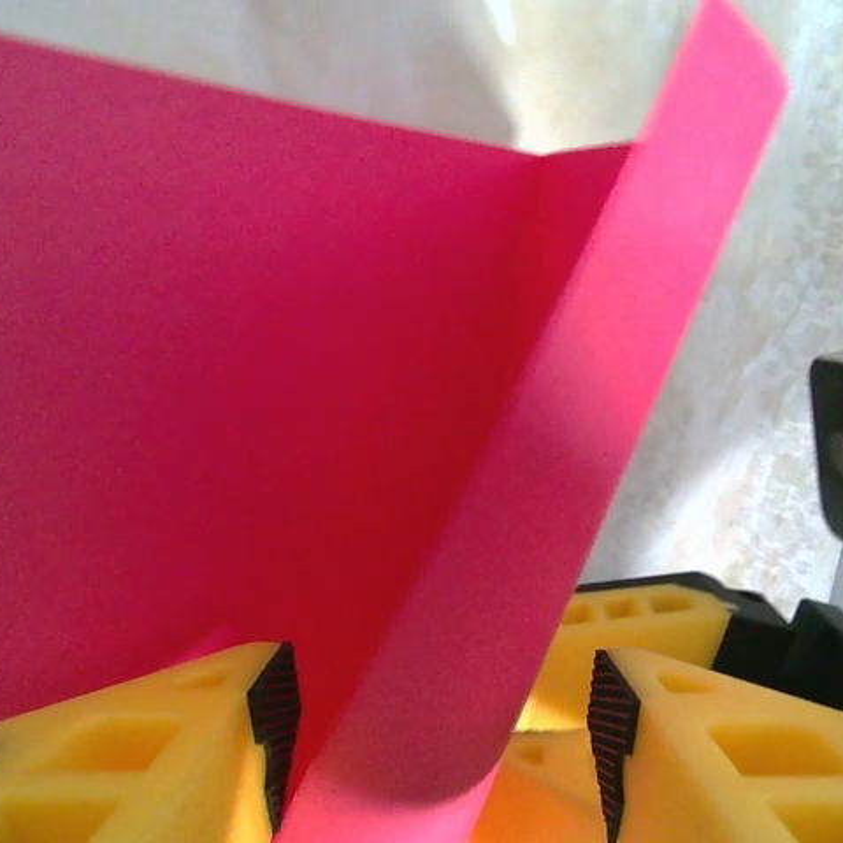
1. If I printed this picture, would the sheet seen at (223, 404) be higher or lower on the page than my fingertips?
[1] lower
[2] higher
[2] higher
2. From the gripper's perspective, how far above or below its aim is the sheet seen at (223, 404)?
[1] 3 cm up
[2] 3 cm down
[1] 3 cm up
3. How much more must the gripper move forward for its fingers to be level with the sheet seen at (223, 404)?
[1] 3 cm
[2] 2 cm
[2] 2 cm
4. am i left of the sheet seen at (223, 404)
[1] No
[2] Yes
[1] No
